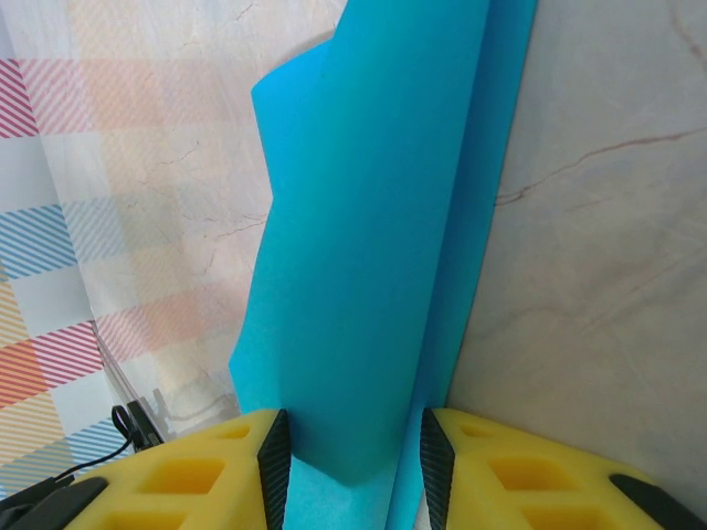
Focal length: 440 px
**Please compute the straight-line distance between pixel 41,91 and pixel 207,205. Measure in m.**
~0.35 meters

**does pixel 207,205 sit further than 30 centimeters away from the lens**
Nope

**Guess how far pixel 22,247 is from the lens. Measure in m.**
~0.56 meters

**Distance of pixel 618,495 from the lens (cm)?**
~6 centimeters

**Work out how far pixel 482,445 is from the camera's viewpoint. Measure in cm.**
~7 centimeters

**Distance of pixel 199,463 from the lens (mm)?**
~71 millimeters

